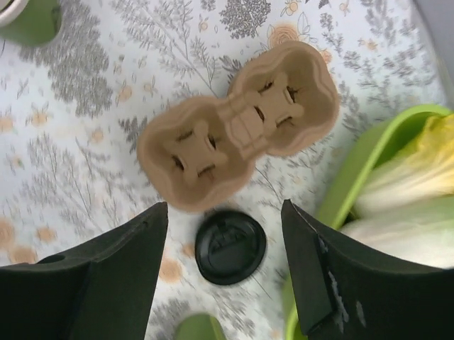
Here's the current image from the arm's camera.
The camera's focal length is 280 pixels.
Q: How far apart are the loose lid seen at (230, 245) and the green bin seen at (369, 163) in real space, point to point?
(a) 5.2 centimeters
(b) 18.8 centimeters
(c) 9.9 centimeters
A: (b) 18.8 centimeters
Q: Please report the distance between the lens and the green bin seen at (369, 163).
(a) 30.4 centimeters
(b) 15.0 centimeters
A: (a) 30.4 centimeters
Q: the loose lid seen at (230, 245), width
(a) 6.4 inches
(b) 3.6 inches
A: (b) 3.6 inches
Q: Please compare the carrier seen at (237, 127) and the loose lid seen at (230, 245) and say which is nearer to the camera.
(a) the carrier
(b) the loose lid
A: (a) the carrier
